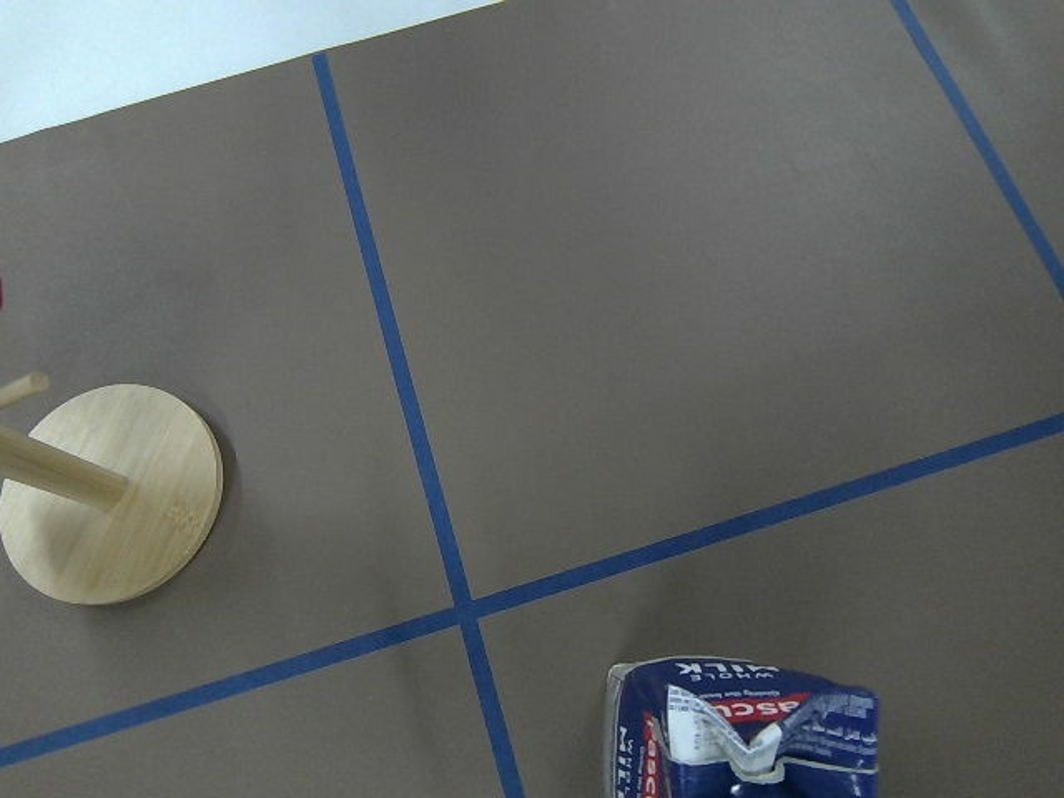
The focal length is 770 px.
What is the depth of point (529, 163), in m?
0.513
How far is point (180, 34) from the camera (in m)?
0.575
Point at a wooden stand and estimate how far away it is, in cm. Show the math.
Position in the image: (112, 489)
Endpoints: (111, 386), (111, 602)
Apparent size = 602 − 386 = 216 px
True size ≈ 12.7 cm
Distance = focal length × true size / apparent size = 770 × 12.7 / 216 = 45.3 cm
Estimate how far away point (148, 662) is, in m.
0.426
